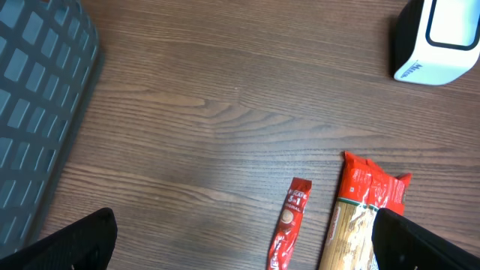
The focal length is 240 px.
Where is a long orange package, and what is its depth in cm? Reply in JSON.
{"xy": [280, 252], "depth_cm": 30.5}
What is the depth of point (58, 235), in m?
0.070
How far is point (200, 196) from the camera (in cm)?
32.5
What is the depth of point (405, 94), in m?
0.373
